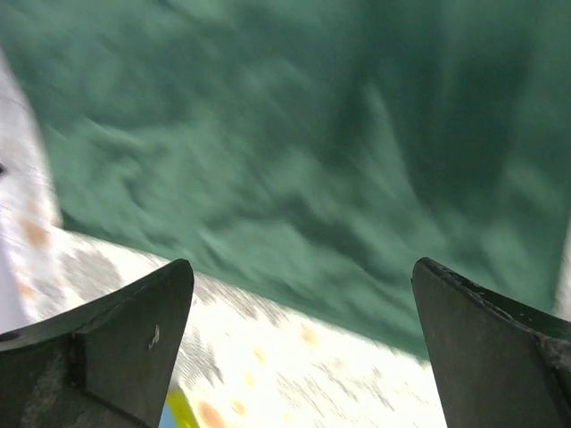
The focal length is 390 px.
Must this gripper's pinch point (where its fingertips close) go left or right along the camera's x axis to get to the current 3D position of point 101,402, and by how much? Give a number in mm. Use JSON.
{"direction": "left", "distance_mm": 46}

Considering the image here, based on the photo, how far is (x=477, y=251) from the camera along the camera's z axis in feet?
0.583

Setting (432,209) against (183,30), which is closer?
(432,209)

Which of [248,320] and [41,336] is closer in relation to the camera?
[41,336]

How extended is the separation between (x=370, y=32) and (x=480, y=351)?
0.149 meters

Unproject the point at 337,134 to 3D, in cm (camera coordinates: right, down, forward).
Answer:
(2.8, -4.3, 20.6)

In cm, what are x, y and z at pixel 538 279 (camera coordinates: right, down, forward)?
(11.3, 2.9, 16.5)

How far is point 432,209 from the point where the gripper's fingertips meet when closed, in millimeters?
78

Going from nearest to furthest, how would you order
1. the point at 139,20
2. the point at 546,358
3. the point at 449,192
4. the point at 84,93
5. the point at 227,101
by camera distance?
the point at 546,358 → the point at 449,192 → the point at 227,101 → the point at 139,20 → the point at 84,93

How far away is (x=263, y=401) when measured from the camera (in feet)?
1.054

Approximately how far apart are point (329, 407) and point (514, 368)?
0.747ft

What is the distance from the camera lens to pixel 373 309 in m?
0.225

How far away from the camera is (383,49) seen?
0.585 feet

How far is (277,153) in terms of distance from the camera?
9.26 inches

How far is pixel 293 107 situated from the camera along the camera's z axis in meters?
0.218

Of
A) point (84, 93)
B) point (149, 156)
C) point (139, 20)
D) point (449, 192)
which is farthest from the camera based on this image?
point (84, 93)

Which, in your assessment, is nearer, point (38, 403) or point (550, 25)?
point (38, 403)

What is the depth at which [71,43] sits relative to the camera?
34.1 centimetres

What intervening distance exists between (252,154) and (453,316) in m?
0.171

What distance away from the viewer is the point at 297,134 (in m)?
0.221

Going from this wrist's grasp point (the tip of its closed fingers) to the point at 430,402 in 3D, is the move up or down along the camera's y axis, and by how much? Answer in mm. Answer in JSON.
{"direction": "down", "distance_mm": 90}

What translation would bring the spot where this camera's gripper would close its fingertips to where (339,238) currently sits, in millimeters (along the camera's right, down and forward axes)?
(25, -6, 76)

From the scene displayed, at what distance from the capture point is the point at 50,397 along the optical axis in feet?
0.224

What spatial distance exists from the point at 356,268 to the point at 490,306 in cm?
13.5

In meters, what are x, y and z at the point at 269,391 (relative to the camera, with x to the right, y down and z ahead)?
(-0.012, 0.145, 0.313)

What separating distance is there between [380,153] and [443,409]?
0.396ft

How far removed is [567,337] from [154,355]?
0.334ft
